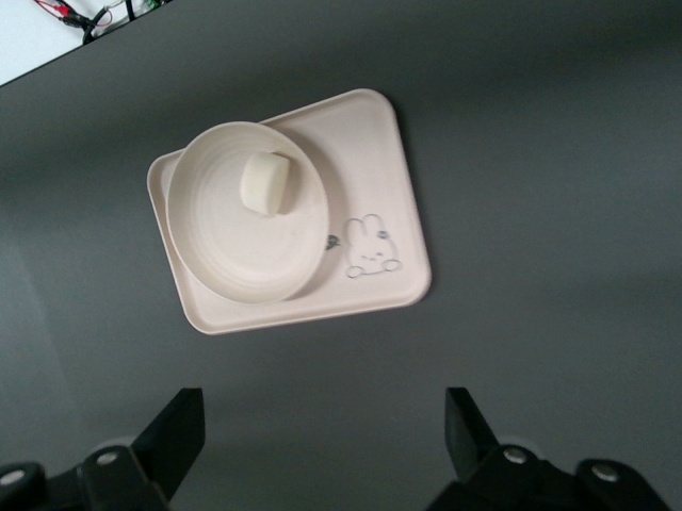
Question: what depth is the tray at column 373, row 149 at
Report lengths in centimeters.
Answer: ~40.7 centimeters.

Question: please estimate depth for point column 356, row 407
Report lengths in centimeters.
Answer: ~46.9 centimeters.

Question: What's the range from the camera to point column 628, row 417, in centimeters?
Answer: ~39.0 centimeters.

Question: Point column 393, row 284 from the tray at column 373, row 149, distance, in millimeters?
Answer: ~138 millimeters.

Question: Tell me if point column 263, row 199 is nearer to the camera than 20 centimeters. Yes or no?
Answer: No.

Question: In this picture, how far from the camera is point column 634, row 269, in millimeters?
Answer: ~364 millimeters.

